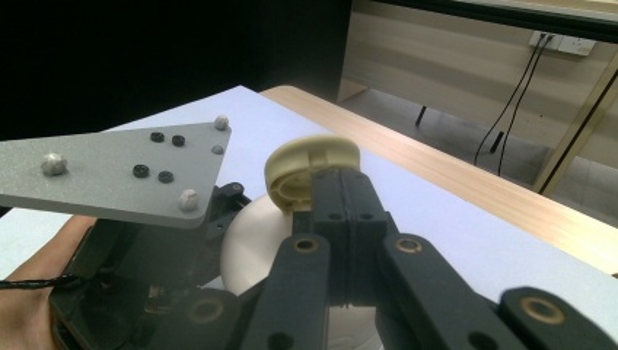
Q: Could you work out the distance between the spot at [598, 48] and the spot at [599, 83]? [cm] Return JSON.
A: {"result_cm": 11.5}
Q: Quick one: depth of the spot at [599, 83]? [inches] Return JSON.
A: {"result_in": 41.3}
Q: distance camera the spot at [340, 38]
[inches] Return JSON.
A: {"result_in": 52.2}
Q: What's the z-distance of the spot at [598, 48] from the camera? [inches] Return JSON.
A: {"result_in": 39.8}
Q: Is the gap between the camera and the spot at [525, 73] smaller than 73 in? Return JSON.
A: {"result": true}
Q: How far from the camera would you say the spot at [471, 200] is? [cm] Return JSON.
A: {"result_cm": 36.3}
